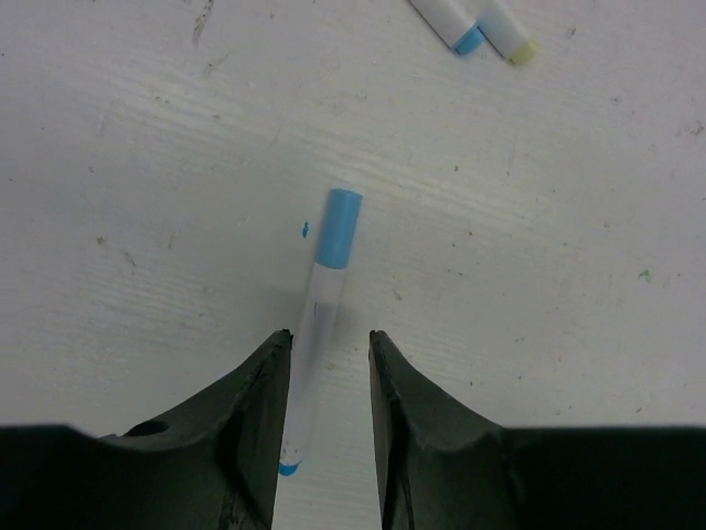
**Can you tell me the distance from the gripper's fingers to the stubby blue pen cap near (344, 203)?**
5.5 centimeters.

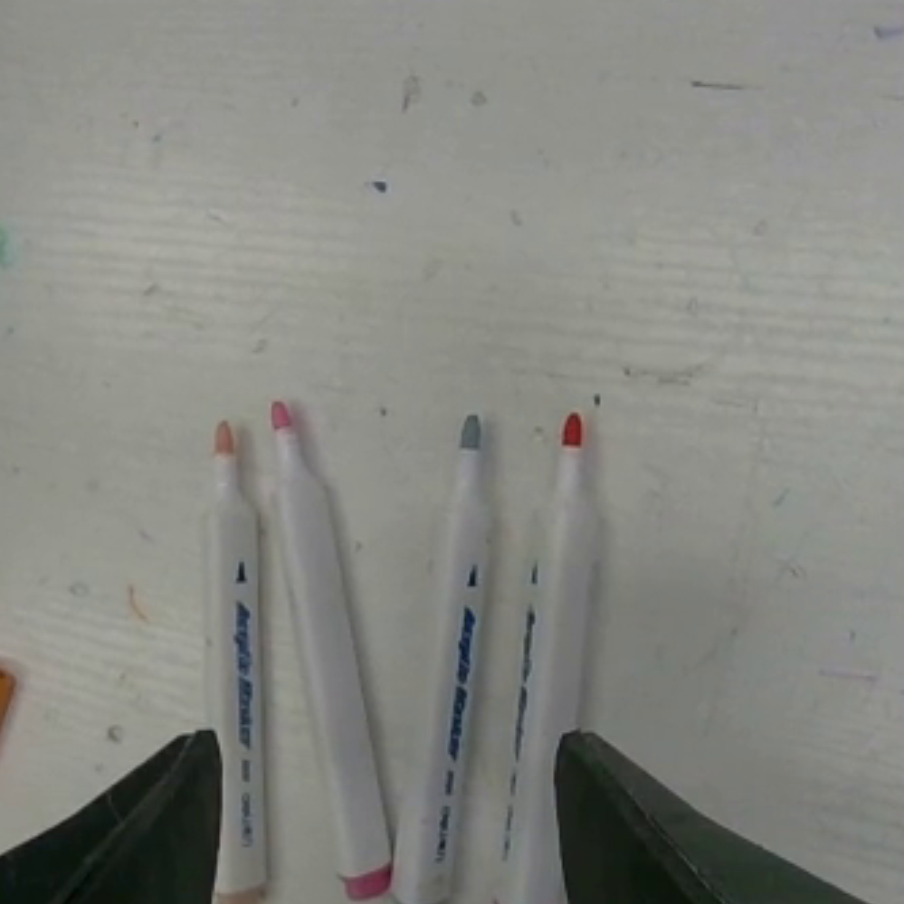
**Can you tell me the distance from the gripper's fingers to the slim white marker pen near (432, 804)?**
9.2 centimeters.

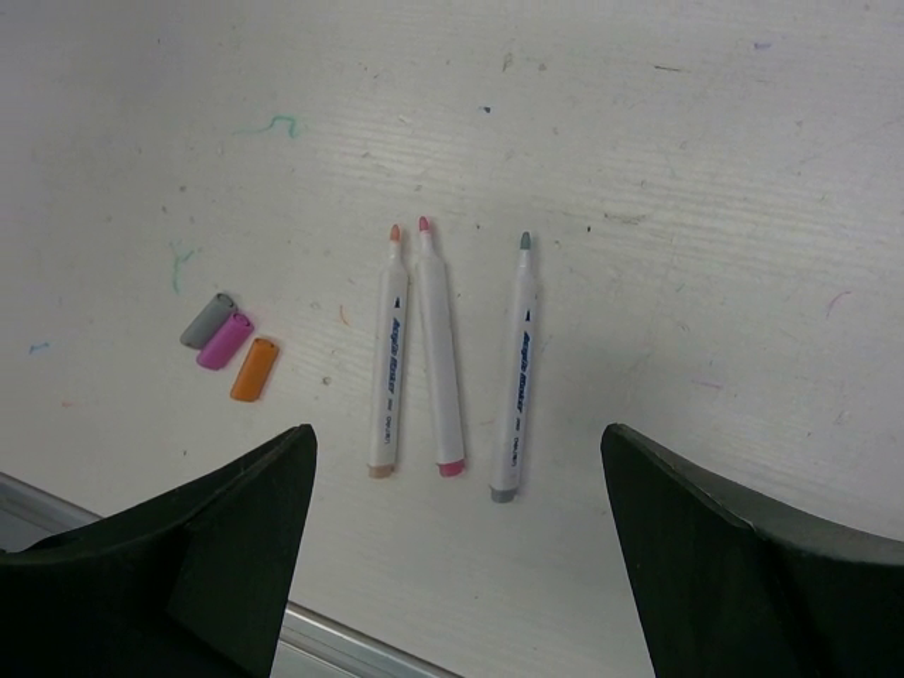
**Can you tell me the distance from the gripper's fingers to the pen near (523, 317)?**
9.2 centimeters.

